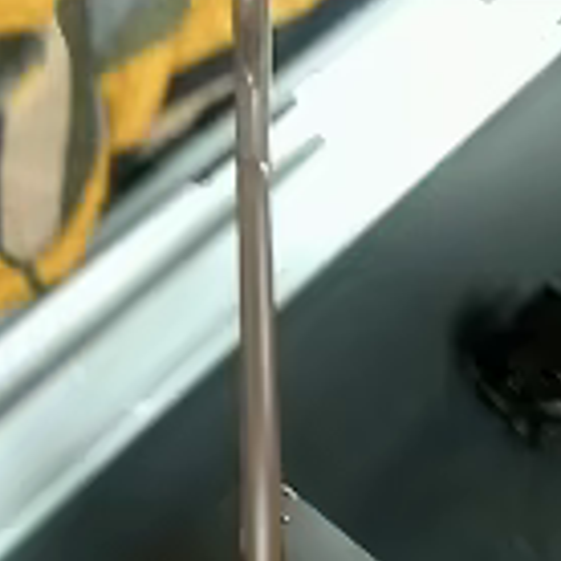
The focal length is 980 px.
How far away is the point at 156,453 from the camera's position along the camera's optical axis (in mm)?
387

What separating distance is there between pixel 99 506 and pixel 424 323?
168 millimetres

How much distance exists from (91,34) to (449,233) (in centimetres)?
18.2

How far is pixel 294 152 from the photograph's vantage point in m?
0.442

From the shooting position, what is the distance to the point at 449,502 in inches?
17.10

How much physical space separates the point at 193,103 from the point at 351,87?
0.261 feet

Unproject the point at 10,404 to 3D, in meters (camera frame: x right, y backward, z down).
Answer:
(-0.105, -0.376, 0.048)

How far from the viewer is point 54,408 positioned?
381 mm

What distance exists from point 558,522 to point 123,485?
0.687 feet

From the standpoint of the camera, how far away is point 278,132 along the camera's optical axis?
440mm

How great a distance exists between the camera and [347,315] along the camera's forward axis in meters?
0.431

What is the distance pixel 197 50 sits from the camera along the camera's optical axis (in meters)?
0.427

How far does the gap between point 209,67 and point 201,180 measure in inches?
1.99

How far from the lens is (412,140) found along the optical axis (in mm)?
468

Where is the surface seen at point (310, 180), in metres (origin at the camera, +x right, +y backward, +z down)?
(0.014, -0.443, -0.044)

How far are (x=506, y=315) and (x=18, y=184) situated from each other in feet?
0.753

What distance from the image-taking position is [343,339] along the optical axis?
0.428 m

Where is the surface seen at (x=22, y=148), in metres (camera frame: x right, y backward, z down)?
(-0.101, -0.386, -0.052)
